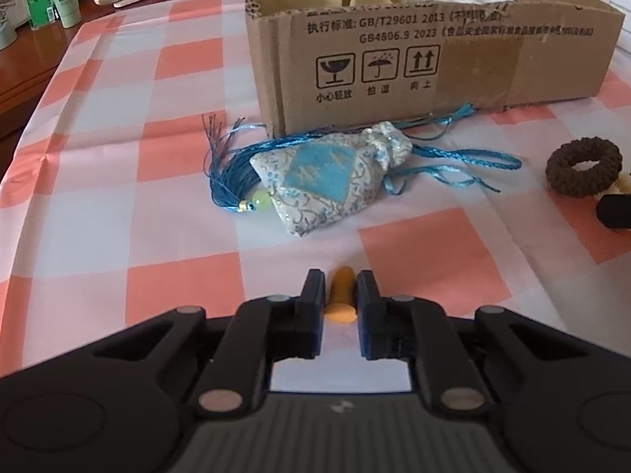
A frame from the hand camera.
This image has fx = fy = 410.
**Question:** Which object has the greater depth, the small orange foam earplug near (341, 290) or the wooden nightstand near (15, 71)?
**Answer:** The wooden nightstand.

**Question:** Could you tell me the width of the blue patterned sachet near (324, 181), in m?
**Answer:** 0.04 meters.

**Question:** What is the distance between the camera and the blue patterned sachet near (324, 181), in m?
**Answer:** 0.19 meters.

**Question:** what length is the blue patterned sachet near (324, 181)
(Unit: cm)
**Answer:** 7 centimeters.

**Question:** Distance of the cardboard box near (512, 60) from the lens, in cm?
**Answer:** 23 centimeters.

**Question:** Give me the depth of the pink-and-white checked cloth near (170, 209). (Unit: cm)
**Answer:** 20 centimeters.

